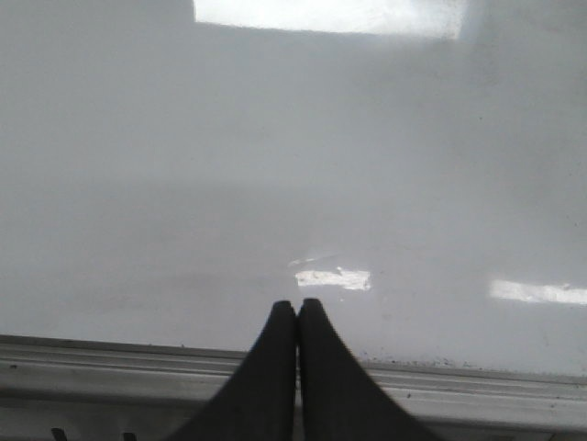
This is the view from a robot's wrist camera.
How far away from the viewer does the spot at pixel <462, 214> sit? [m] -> About 0.174 metres.
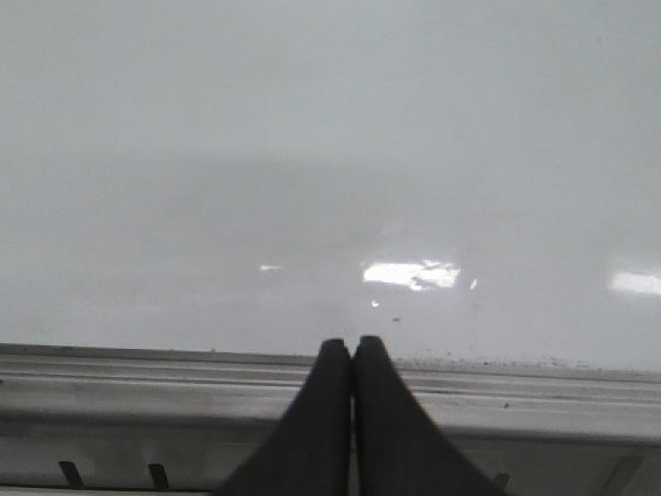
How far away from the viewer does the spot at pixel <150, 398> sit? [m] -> About 0.160 metres.
